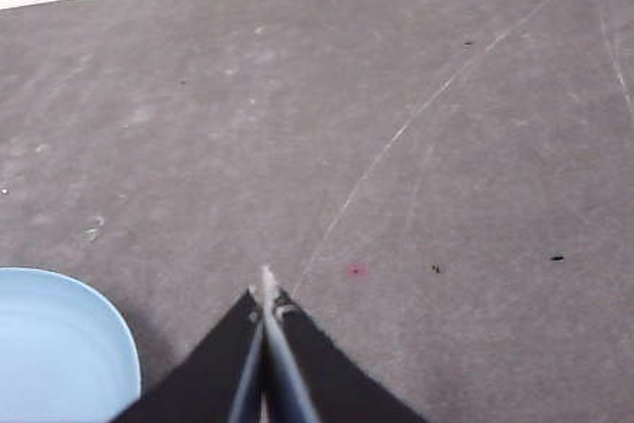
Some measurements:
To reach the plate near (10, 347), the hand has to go left.
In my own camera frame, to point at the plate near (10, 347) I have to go down.
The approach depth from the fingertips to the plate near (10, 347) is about 5.5 in.
